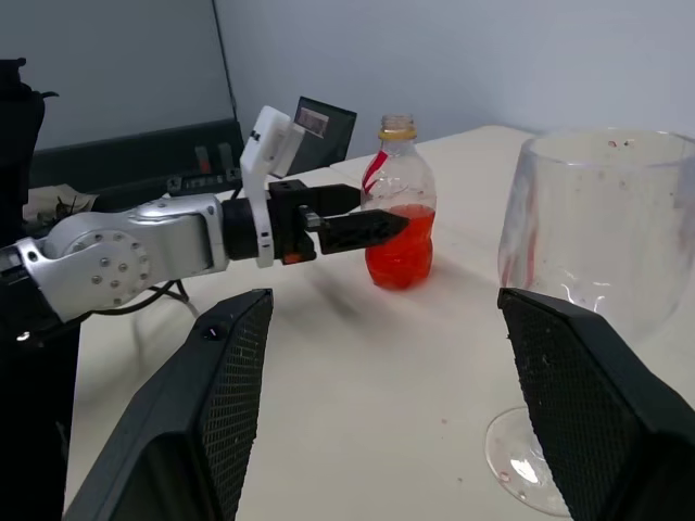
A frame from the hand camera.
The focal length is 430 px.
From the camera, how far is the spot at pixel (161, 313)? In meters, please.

around 0.399 meters

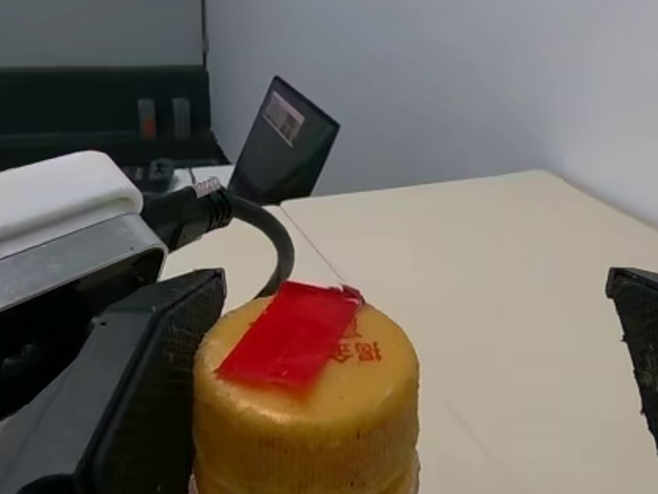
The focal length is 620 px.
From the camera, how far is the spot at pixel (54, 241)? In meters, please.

around 0.120 meters

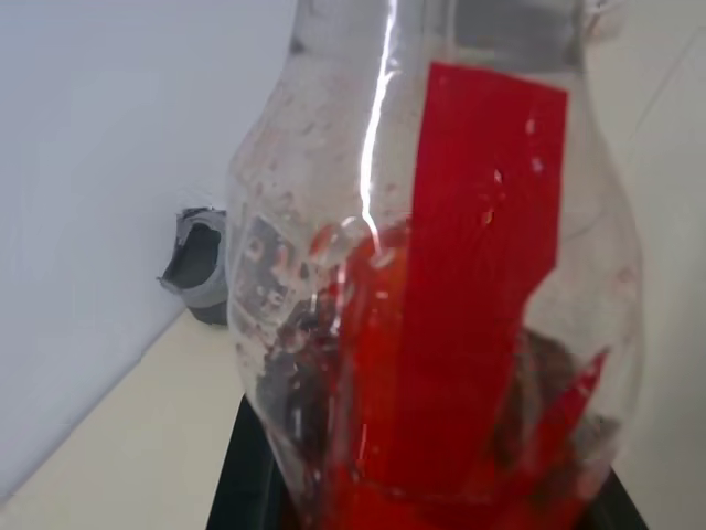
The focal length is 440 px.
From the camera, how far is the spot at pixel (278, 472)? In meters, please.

around 0.062 meters

